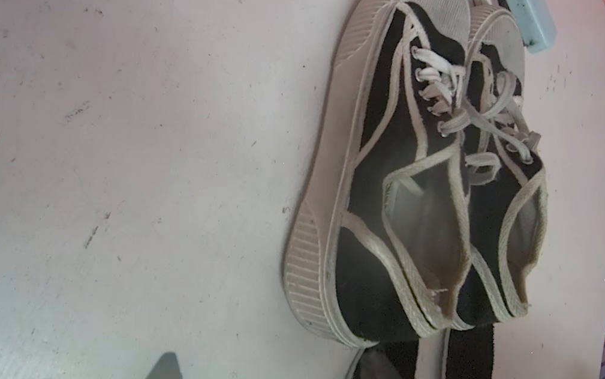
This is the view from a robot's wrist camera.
1. Estimate the camera's range to the spot at x=450, y=239.
approximately 24.1 centimeters
2. Tell me if the spot at x=4, y=137 is farther away than the spot at x=208, y=294. Write 1 for yes and 0 for no.
0
3. Q: distance between the spot at x=235, y=274 and the spot at x=55, y=30?
approximately 14.8 centimeters
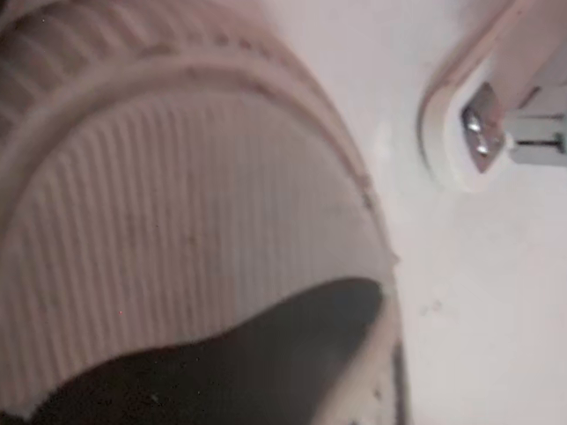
4. Estimate the camera's range to the spot at x=460, y=383.
approximately 21.1 centimeters
5. Tell me if the spot at x=188, y=423 is farther away than the spot at x=360, y=374. Write 1 for yes and 0 for no.
0
6. Q: distance between the spot at x=31, y=342 and the spot at x=460, y=383?
approximately 16.6 centimeters
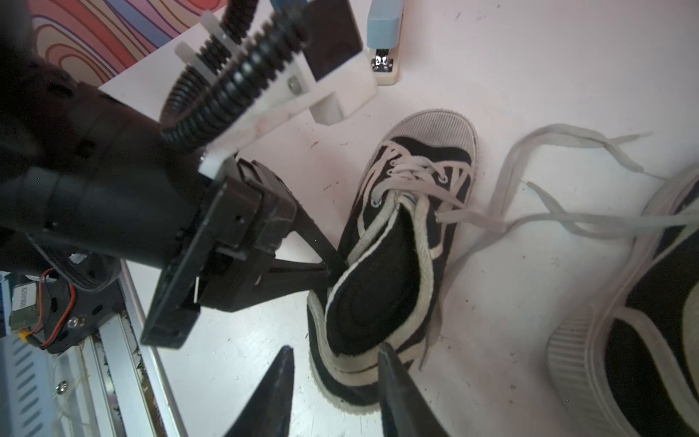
7. Estimate the camera's range to the spot at x=438, y=365.
approximately 18.9 centimeters
8. Tell me if the black canvas shoe seen at x=415, y=170 is farther away than the spot at x=410, y=82. Write 1 for yes and 0 for no.
0
9. Q: distance between the black canvas shoe seen at x=415, y=170 and the spot at x=217, y=36?
approximately 14.8 centimeters
